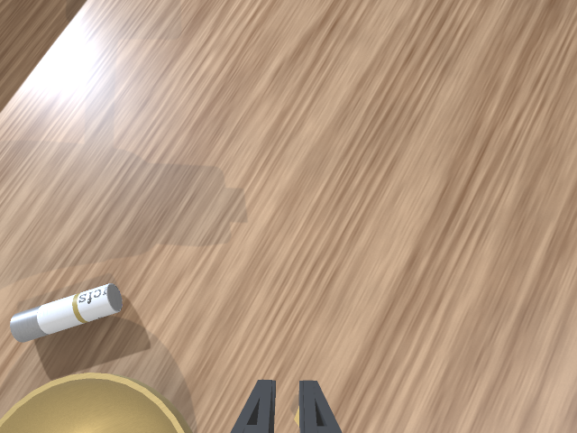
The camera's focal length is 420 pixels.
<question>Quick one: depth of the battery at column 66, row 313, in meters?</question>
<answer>Looks like 0.283 m.</answer>
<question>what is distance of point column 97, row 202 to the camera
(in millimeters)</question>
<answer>327 mm, roughly.</answer>
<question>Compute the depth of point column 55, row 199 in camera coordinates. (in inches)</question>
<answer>13.0 in or so.</answer>
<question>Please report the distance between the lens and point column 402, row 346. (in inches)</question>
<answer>10.8 in from the camera.</answer>
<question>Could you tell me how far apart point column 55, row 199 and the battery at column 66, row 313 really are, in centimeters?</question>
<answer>Estimated: 9.8 cm.</answer>
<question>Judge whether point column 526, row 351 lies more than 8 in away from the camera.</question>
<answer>Yes.</answer>
